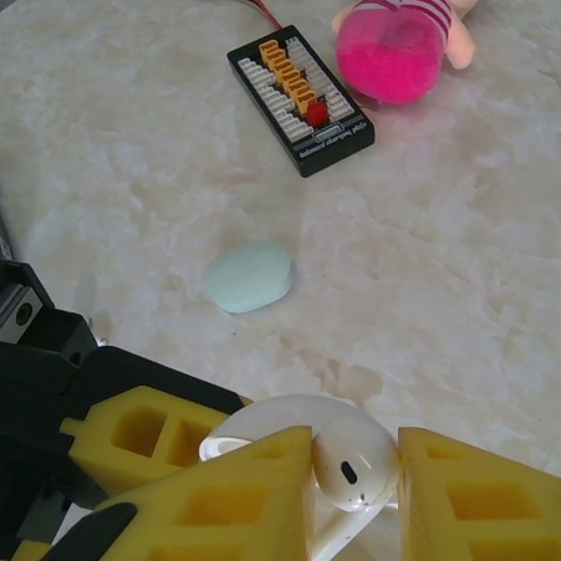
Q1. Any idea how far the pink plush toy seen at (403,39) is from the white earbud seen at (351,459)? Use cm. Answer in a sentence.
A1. The pink plush toy seen at (403,39) and the white earbud seen at (351,459) are 33.8 centimeters apart.

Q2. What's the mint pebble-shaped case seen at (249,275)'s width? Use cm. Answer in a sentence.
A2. The real width of the mint pebble-shaped case seen at (249,275) is roughly 5.9 centimeters.

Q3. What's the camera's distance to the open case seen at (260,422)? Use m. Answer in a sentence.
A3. The open case seen at (260,422) appears at a camera distance of 0.100 meters.

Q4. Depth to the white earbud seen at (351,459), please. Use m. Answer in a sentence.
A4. From the lens, the white earbud seen at (351,459) is about 0.091 meters away.

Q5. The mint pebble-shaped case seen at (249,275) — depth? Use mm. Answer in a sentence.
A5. The camera is separated from the mint pebble-shaped case seen at (249,275) by 324 millimeters.

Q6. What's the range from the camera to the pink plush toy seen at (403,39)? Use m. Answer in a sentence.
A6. The camera is separated from the pink plush toy seen at (403,39) by 0.358 meters.

